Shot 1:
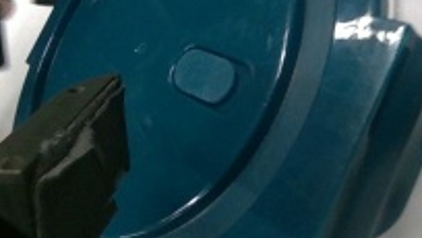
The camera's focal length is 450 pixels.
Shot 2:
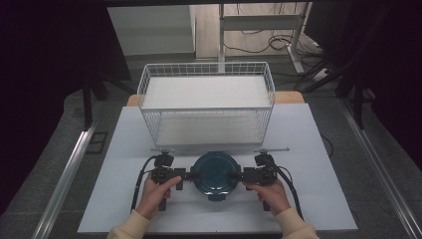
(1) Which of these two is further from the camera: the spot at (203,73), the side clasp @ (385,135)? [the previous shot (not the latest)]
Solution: the spot at (203,73)
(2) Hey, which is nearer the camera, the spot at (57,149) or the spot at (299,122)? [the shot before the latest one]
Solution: the spot at (57,149)
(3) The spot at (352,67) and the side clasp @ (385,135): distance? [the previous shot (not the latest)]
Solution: 15 mm
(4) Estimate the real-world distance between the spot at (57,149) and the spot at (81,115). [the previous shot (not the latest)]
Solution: 9 mm
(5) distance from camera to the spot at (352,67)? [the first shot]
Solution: 88 mm
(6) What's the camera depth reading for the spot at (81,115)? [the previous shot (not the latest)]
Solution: 78 mm
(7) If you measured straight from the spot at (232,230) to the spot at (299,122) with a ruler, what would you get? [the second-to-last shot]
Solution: 27 mm
